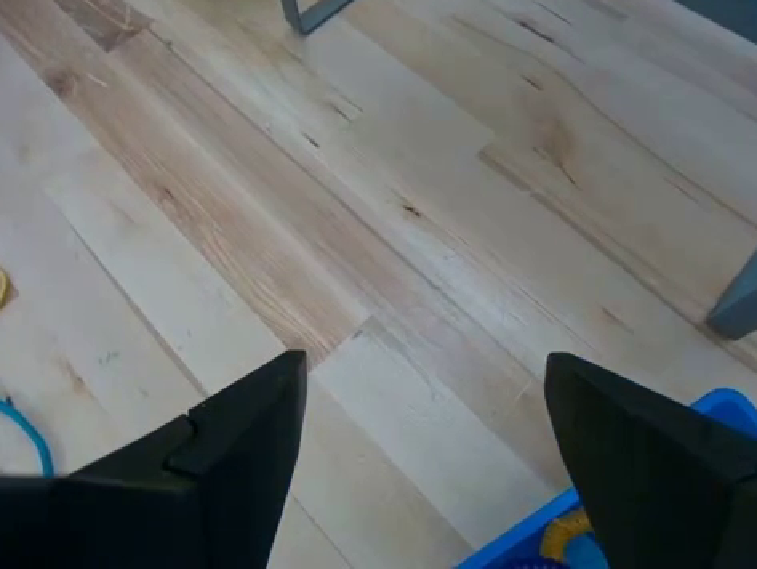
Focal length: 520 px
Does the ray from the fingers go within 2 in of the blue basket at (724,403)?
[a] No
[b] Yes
a
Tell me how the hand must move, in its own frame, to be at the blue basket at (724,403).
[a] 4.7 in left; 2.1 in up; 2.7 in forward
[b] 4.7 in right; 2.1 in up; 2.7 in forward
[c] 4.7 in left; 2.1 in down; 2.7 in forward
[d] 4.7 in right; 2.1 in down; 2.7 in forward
d
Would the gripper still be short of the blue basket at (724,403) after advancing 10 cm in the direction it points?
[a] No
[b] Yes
a
